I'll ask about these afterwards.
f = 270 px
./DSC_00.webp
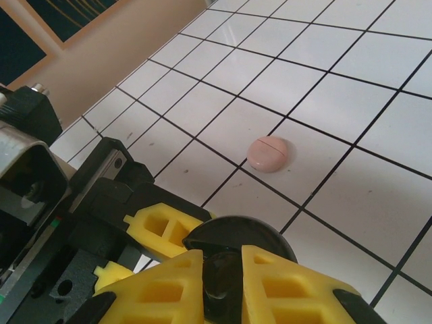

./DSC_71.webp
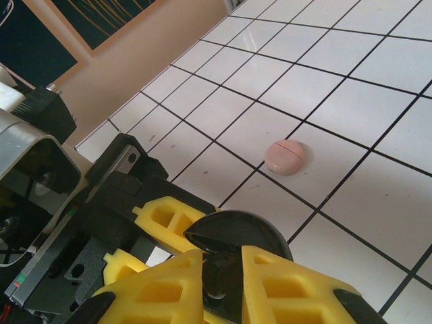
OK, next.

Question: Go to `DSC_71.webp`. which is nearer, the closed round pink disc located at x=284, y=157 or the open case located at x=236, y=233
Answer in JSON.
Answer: {"estimate": "open case"}

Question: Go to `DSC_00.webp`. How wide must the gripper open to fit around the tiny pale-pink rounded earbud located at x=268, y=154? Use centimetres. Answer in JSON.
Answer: {"estimate_cm": 5.0}

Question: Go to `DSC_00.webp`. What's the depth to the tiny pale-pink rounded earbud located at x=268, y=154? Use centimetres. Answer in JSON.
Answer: {"estimate_cm": 32.6}

